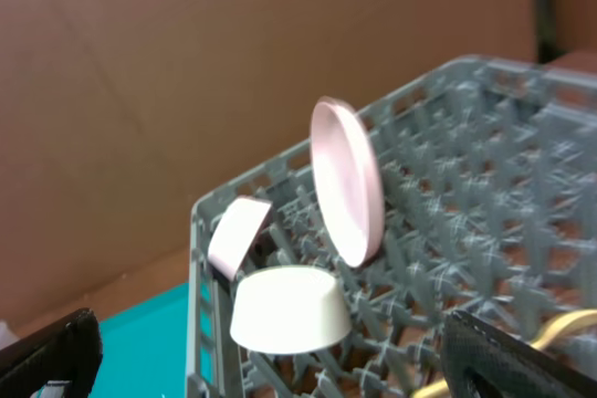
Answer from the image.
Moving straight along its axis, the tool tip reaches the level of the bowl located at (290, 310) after 7 inches.
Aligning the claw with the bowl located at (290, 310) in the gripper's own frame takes 1 inch to the right and 6 inches down.
